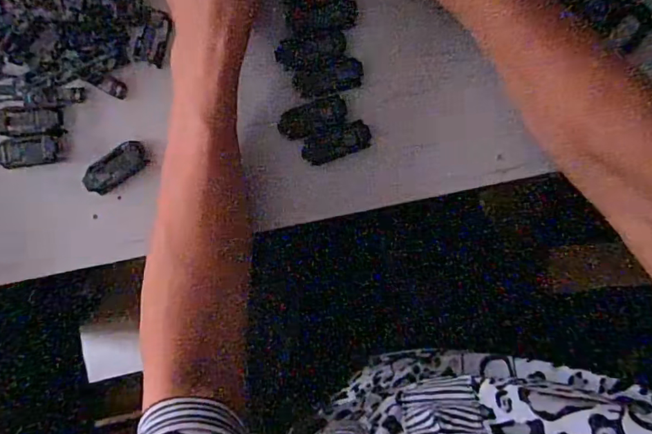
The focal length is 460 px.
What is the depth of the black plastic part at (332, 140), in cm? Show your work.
Edges: (301, 156), (371, 131)
True size ~ 5.5 cm
Size in pixels = sqrt((371 - 301)**2 + (156 - 131)**2) = 74 px
Depth = focal length * true size / size in pixels = 460 * 5.5 / 74 = 34.2 cm
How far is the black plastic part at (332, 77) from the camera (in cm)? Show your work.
Edges: (293, 87), (363, 68)
True size ~ 5.3 cm
Size in pixels = sqrt((363 - 293)**2 + (87 - 68)**2) = 73 px
Depth = focal length * true size / size in pixels = 460 * 5.3 / 73 = 33.4 cm
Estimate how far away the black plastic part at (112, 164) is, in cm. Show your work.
Edges: (85, 189), (146, 146)
True size ~ 5.5 cm
Size in pixels = sqrt((146 - 85)**2 + (189 - 146)**2) = 75 px
Depth = focal length * true size / size in pixels = 460 * 5.5 / 75 = 33.7 cm
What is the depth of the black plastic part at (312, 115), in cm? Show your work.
Edges: (277, 129), (347, 106)
True size ~ 5.5 cm
Size in pixels = sqrt((347 - 277)**2 + (129 - 106)**2) = 74 px
Depth = focal length * true size / size in pixels = 460 * 5.5 / 74 = 34.2 cm
